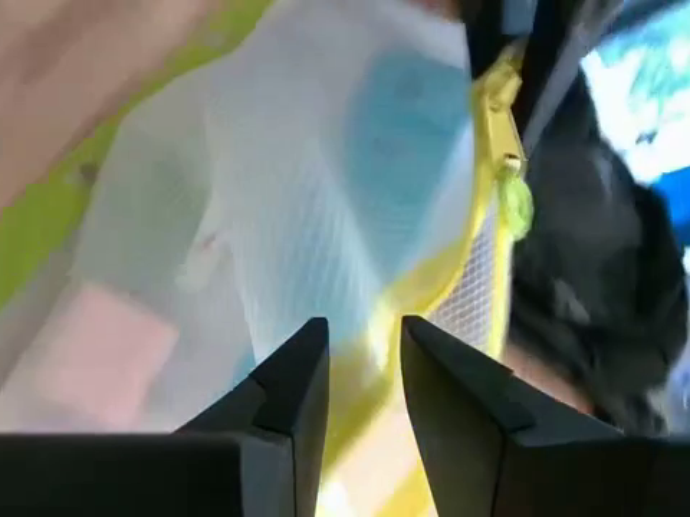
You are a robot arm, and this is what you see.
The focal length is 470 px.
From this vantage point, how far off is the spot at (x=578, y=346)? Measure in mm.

roughly 440 millimeters

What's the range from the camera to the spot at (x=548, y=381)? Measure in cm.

roughly 48.2 centimeters

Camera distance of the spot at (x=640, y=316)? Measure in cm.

roughly 52.6 centimeters

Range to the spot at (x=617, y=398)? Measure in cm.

roughly 48.3 centimeters

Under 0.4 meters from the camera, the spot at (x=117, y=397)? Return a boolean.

true

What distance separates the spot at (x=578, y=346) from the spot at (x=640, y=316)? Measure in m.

roughly 0.141 meters

